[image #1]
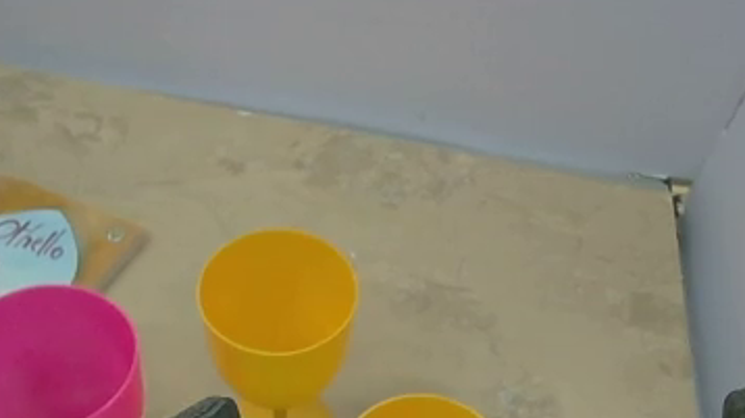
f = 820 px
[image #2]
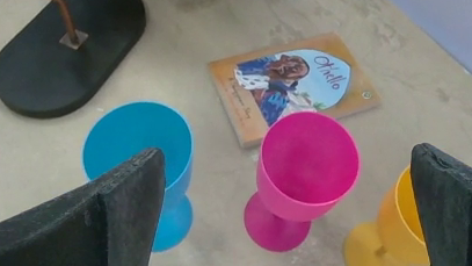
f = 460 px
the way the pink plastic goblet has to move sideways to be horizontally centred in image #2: left.
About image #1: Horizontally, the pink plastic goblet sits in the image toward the left.
